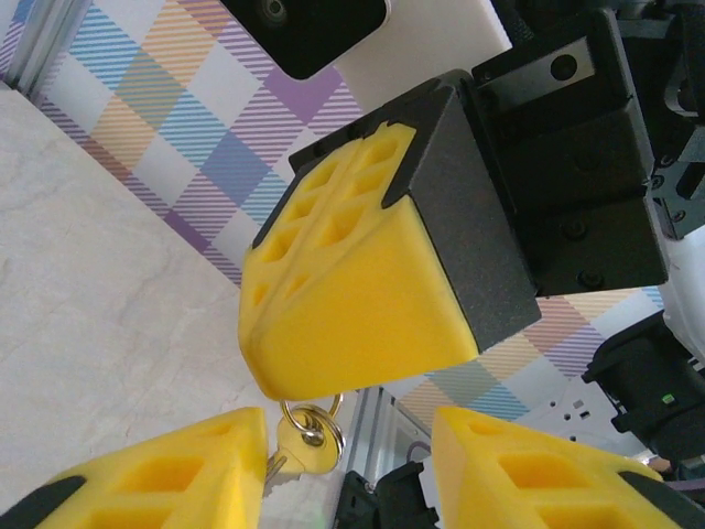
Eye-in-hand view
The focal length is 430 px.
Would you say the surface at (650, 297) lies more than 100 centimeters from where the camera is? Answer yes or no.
no

